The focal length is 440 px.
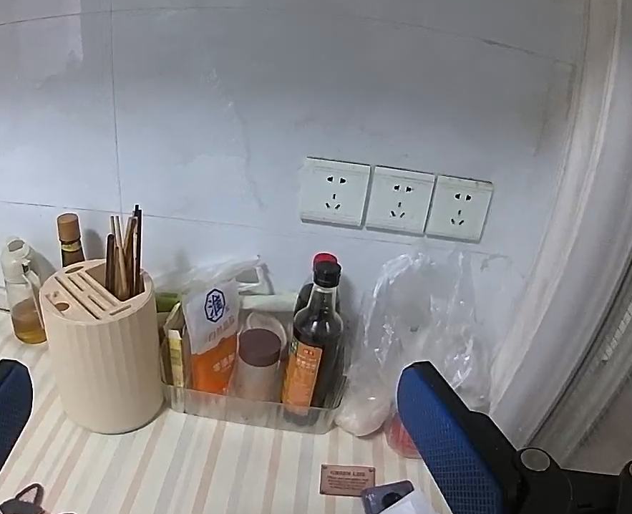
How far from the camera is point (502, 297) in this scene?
65.6cm

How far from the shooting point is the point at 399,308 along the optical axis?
0.524 meters

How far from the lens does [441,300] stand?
577 mm

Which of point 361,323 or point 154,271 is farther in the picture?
point 154,271

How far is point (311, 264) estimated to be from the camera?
2.070ft

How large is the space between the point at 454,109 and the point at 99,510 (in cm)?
65.6

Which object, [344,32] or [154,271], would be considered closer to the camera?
[344,32]

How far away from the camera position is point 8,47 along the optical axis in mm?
461

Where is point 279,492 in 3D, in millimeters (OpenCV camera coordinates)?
(-32, 295, 499)

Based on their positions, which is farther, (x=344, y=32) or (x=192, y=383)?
(x=192, y=383)

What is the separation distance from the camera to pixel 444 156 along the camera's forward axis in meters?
0.553

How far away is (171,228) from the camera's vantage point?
60.5cm

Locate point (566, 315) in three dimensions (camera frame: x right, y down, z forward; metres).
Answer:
(0.328, 0.076, 0.500)

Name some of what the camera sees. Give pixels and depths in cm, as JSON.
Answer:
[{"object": "chopsticks", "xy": [126, 253], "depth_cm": 49.9}]

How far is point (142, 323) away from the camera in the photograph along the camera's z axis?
18.90 inches

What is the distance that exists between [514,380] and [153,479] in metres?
0.500

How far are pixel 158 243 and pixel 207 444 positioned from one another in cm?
29.9

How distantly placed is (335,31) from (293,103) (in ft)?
0.343
